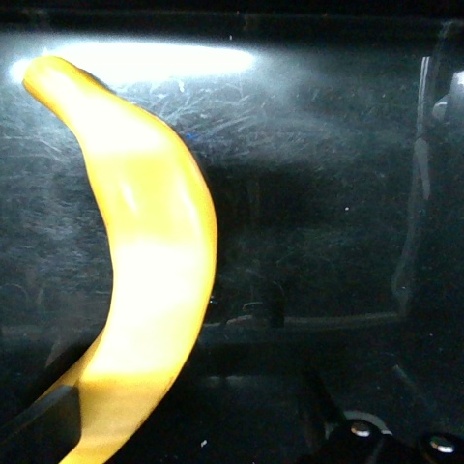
Prompt: how far is the hand from the banana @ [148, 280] at the finger tips
Use inches. Leave out the unit.
Response: 2.3

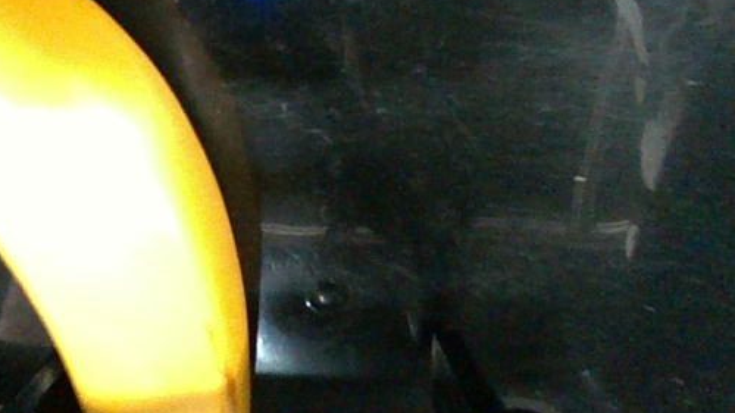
Prompt: how far is the hand from the banana at the finger tips
Use inches. Leave out the unit.
Response: 3.6

